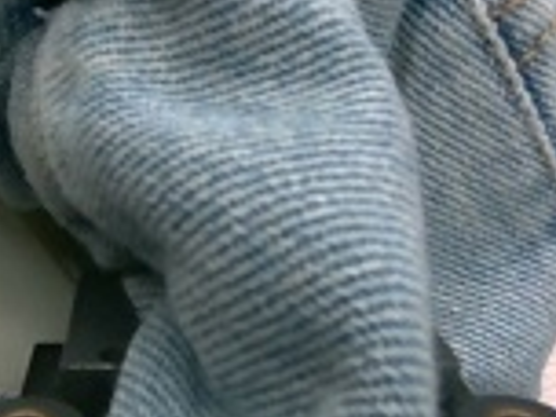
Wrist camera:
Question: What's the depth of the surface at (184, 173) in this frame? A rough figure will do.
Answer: Around 74 mm.

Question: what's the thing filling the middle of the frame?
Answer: bunched-up blue denim fabric

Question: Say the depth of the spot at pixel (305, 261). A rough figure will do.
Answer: Around 72 mm.

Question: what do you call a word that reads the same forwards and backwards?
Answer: It's called a palindrome.

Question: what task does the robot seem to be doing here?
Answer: handling a piece of clothing

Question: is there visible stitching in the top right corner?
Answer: yes, there is

